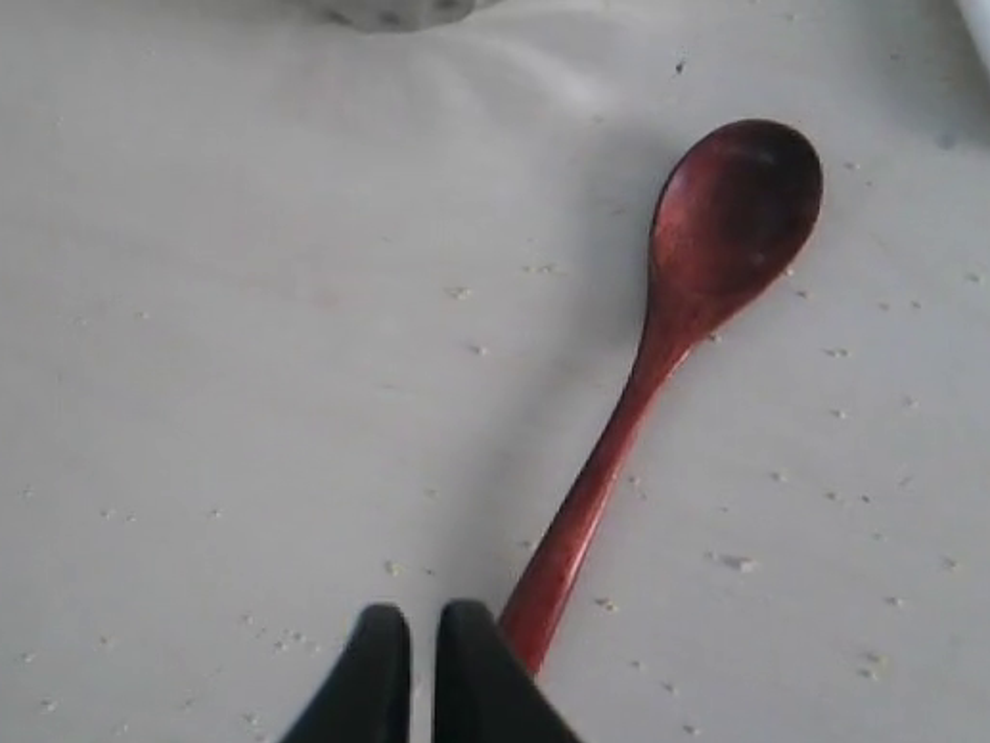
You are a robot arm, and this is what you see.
- How far to the side of the end effector does the spoon at 740,202 lie? Give it in centimetres. Reply in plain English.
- 9.1 centimeters to the right to line up with the spoon at 740,202.
- What is the projected distance from the fingertips to the spoon at 740,202 along the approach direction? Give it in centimetres. Tell me briefly.
- 17.1 centimeters or so.
- Gripper frame: the spoon at 740,202's up/down offset from the tool axis? Give it in centimetres. Tell me briefly.
- 3.6 centimeters up in the wrist view.
